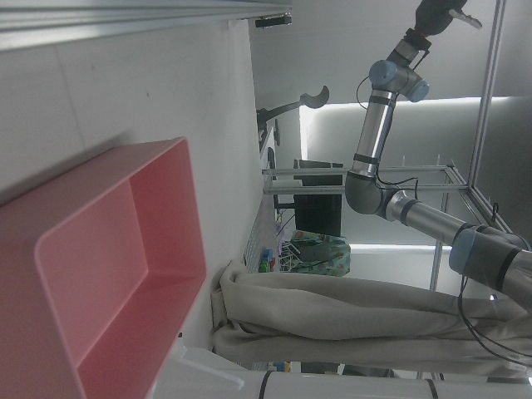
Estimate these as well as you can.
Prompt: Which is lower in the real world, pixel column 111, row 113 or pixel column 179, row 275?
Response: Of pixel column 111, row 113 and pixel column 179, row 275, pixel column 111, row 113 is lower.

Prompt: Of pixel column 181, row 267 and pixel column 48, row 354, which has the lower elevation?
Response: Of pixel column 181, row 267 and pixel column 48, row 354, pixel column 181, row 267 is lower.

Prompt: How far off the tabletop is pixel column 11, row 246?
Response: Relative to the tabletop, the height of pixel column 11, row 246 is 8.4 cm.

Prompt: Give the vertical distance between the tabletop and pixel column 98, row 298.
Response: Relative to the tabletop, the height of pixel column 98, row 298 is 0.0 cm.

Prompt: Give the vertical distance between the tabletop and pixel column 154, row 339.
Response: Measured up from the tabletop, pixel column 154, row 339 is at 8.0 cm.

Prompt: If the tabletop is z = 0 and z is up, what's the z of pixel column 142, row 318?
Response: Measured up from the tabletop, pixel column 142, row 318 is at 4.3 cm.

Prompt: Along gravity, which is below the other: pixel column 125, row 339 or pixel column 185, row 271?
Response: The one that's lower is pixel column 125, row 339.

